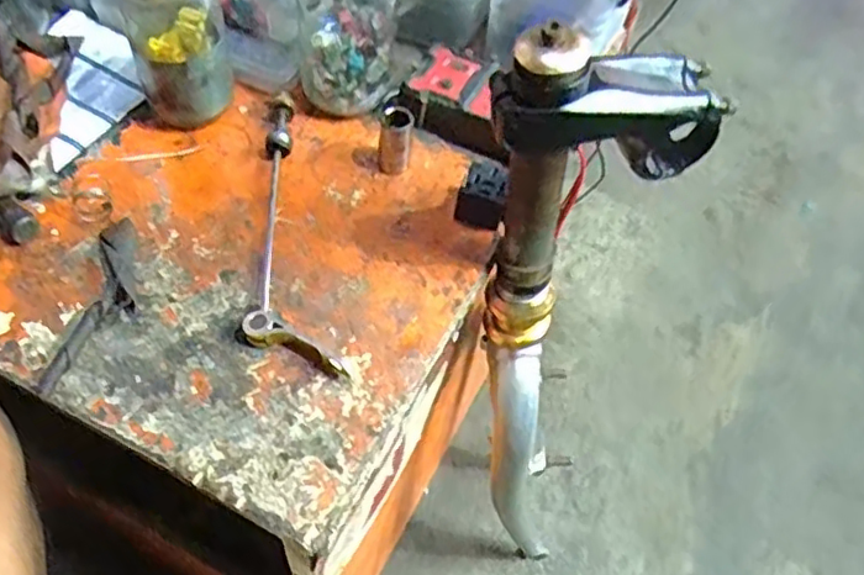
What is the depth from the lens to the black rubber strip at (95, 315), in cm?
42.2
